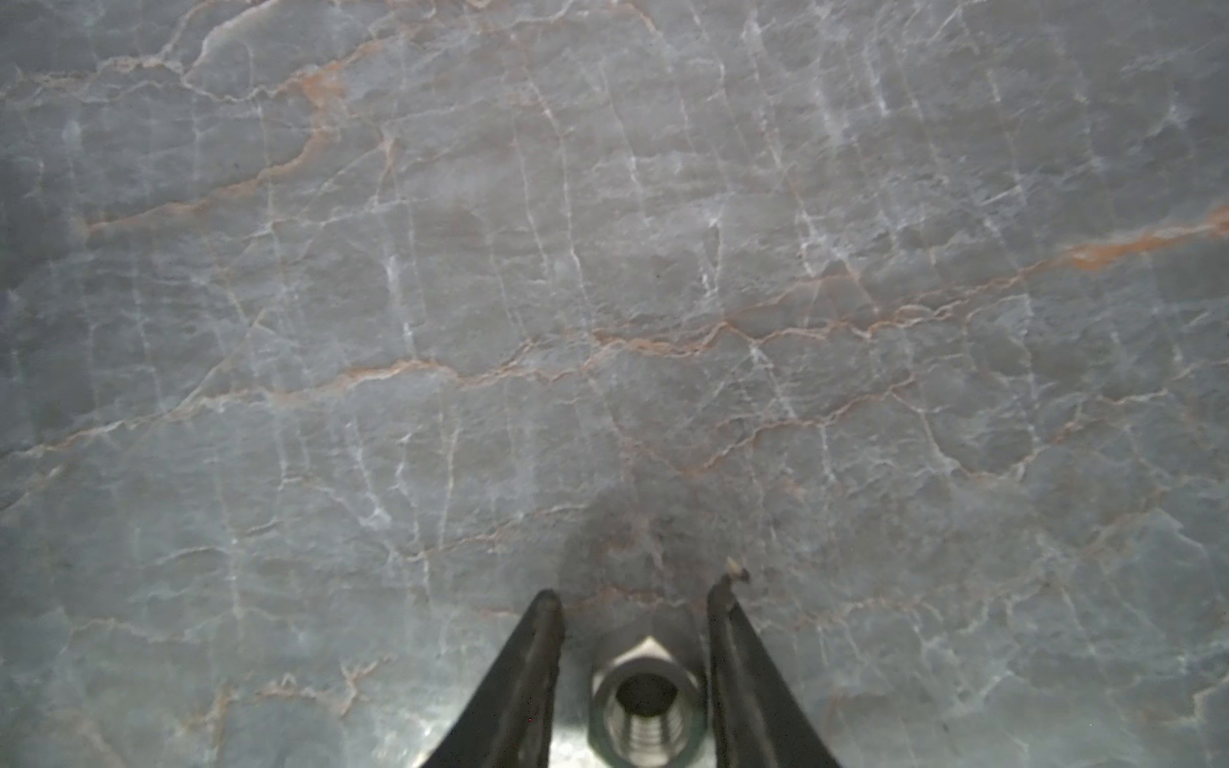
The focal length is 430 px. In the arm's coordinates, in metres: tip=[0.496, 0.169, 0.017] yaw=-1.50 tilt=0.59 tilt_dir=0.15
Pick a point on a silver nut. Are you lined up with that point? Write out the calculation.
Silver nut: at (647, 705)
Going straight down, the gripper lands at: (627, 618)
Error right in the image ≈ 0.005 m
Error up in the image ≈ -0.017 m
Image right, in the arm's axes = (cos(yaw), sin(yaw)) = (cos(-1.50), sin(-1.50)) = (0.071, -0.997)
Image up, in the arm's axes = (-sin(yaw), cos(yaw)) = (0.997, 0.071)
Move = error right × image right + error up × image up = 0.005 × (0.071, -0.997) + (-0.017) × (0.997, 0.071) = (-0.017, -0.006) m
Goal = tip + move = (0.496, 0.169) + (-0.017, -0.006) = (0.479, 0.163) m
Distance to move = √((-0.017)² + (-0.006)²) = 0.018 m
Lined up (within 0.02 m)? 0.018 < 0.02, so yes
